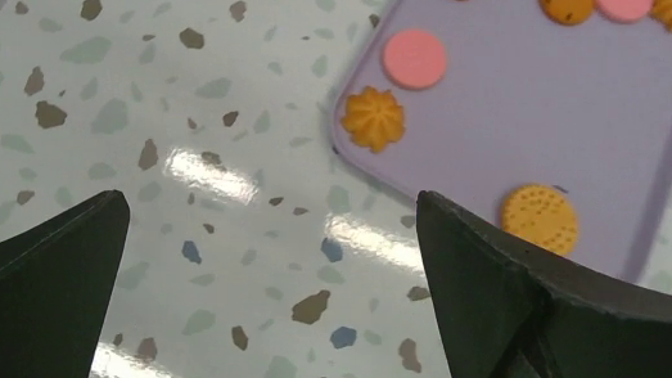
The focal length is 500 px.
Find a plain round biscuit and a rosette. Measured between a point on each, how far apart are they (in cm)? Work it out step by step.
Plain round biscuit: pixel (540, 217), depth ≈ 30.9 cm
Rosette: pixel (374, 118), depth ≈ 32.6 cm
Difference across the image ≈ 11.8 cm
Depth difference = 32.6 − 30.9 = 1.7 cm
Straight-line distance = √(difference across the image² + depth difference²) = √(11.8² + 1.7²) = 11.9 cm
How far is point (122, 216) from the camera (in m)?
0.147
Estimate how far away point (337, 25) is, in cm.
35.9
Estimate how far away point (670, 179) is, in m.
0.330
